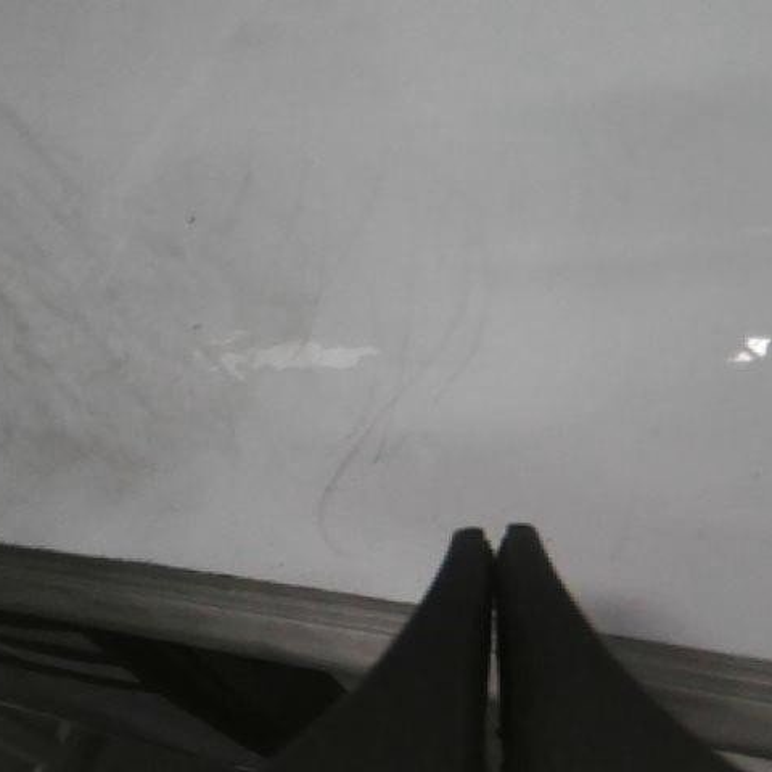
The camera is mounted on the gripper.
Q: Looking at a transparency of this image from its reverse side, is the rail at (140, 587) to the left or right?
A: right
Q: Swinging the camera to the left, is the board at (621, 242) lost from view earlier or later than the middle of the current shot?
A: earlier
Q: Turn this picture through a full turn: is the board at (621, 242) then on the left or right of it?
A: right
